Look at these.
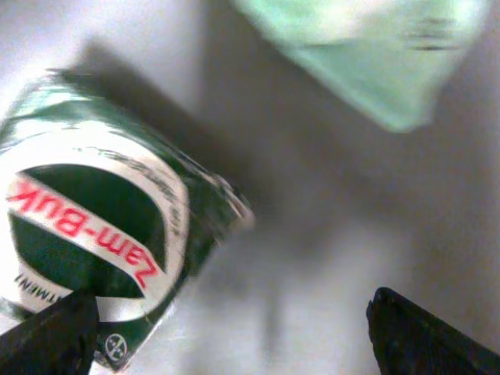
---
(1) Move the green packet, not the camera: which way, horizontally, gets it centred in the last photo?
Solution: Right
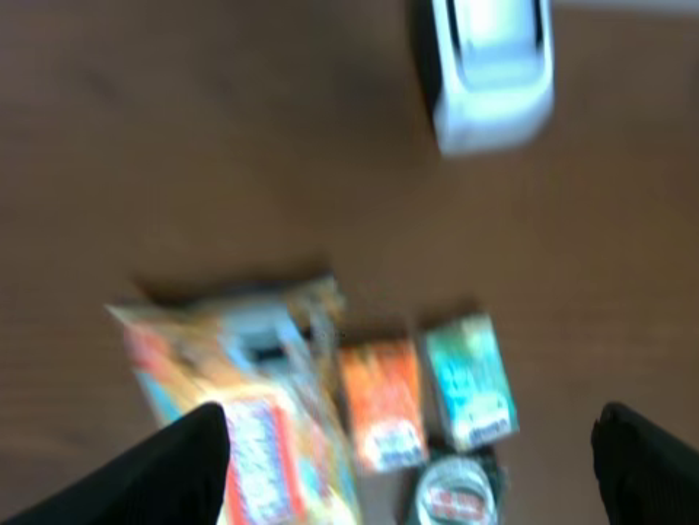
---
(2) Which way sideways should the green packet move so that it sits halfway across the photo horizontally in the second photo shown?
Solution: Left
